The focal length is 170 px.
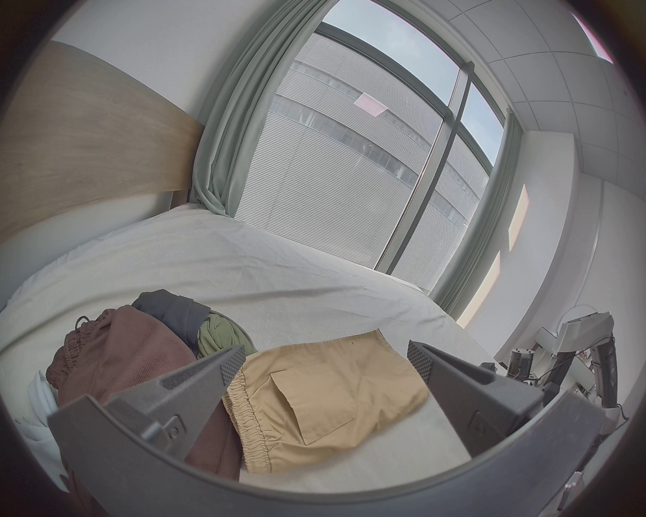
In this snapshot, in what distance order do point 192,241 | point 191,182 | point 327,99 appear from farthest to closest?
point 327,99 → point 191,182 → point 192,241

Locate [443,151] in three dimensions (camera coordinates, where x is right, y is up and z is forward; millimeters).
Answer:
(1036, 916, 1158)

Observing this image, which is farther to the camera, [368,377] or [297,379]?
[368,377]

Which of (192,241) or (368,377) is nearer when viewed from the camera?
(368,377)

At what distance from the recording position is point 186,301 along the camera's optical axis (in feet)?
0.897

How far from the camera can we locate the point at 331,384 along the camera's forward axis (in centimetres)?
28.4

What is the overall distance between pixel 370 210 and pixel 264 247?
93.0 cm

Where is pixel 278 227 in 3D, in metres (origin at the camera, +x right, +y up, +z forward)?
(-0.318, 0.228, 1.234)

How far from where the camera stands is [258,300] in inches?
17.88

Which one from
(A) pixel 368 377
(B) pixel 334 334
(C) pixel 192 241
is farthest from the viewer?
(C) pixel 192 241

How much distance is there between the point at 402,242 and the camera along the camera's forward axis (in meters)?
1.408

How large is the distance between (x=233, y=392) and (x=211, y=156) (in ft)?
3.460

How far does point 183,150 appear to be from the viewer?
64.8cm

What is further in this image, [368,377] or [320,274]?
[320,274]

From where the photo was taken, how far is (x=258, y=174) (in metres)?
1.059

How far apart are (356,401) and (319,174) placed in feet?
4.097

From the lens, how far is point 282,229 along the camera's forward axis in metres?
1.248

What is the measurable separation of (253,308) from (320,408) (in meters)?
0.286

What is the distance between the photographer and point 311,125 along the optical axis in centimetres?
101.3

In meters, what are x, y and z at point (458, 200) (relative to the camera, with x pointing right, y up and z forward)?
(1.346, 0.576, 1.413)

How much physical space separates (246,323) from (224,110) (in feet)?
3.508

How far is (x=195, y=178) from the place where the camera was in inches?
30.79

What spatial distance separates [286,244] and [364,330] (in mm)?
675
